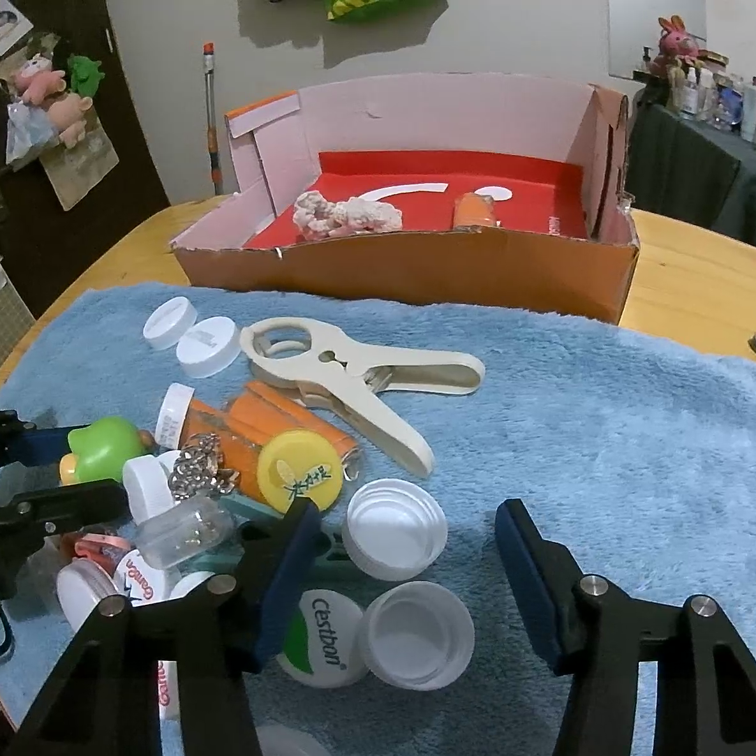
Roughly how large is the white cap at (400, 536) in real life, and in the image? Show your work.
Actual size ≈ 3.1 cm
Edge pixels: (356, 492), (429, 565)
Size in pixels = √((429 - 356)² + (565 - 492)²) = 103 px
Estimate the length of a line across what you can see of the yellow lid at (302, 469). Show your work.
Actual size ≈ 2.9 cm
Edge pixels: (256, 473), (341, 467)
Size in pixels = √((341 - 256)² + (473 - 467)²) = 85 px
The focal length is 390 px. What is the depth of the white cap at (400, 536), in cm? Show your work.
Distance from the camera = focal length × actual size / size in pixels = 390 × 3.1 / 103 = 11.7 cm
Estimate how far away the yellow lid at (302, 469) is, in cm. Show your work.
Distance from the camera = focal length × actual size / size in pixels = 390 × 2.9 / 85 = 13.3 cm
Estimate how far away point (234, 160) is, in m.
0.248
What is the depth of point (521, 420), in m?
0.153
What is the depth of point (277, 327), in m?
0.182
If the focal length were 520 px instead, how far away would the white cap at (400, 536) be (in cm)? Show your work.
Distance from the camera = focal length × actual size / size in pixels = 520 × 3.1 / 103 = 15.7 cm
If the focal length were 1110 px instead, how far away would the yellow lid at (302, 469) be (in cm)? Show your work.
Distance from the camera = focal length × actual size / size in pixels = 1110 × 2.9 / 85 = 37.9 cm
